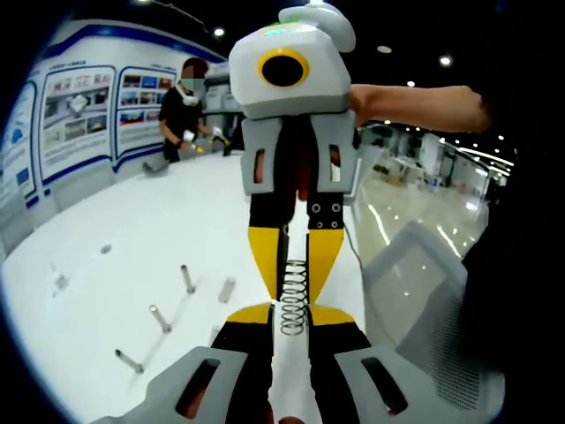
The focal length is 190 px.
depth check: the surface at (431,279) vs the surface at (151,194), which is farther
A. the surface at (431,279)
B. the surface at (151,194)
B.

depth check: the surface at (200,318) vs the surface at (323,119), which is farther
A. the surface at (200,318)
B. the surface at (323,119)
A.

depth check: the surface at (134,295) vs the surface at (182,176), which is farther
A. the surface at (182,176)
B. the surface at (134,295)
A.

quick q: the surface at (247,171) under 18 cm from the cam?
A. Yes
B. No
A.

